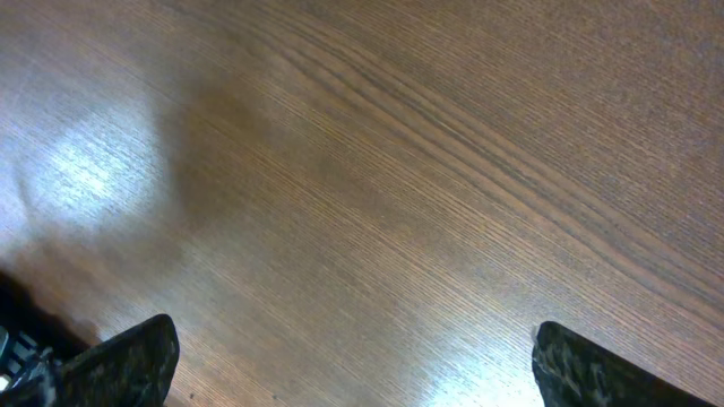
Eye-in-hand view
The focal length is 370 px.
[request] Need depth of the point at (560,260) from the camera.
[reply] 0.240m
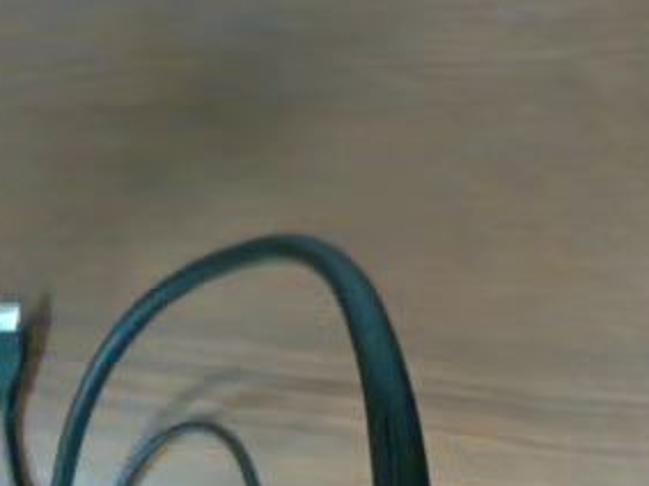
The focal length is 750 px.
[request] Need depth of the point at (530,455) from the camera.
[reply] 0.309m
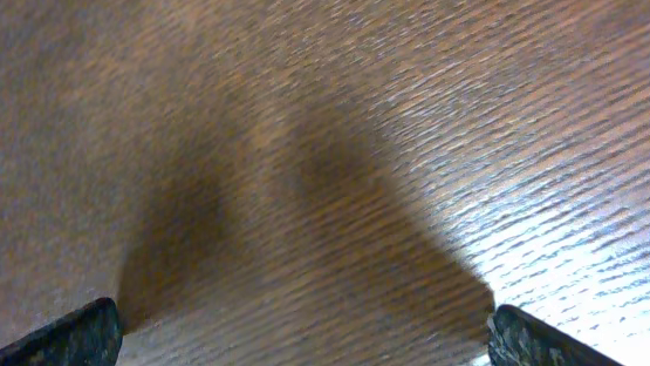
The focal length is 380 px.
[request] Need depth of the point at (60,88) from the camera.
[reply] 0.089m
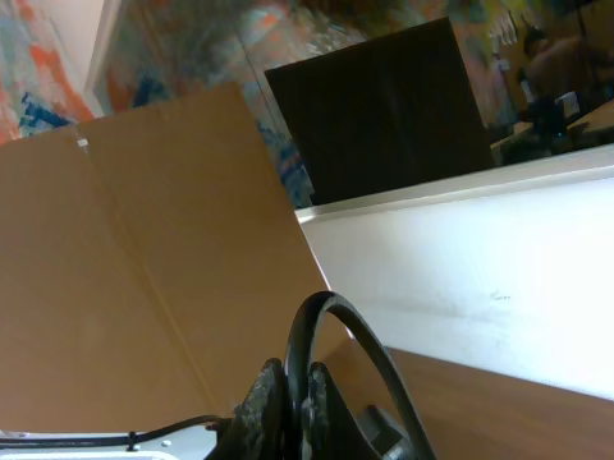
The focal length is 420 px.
[request] Need depth of the point at (545,263) from the camera.
[reply] 0.640m
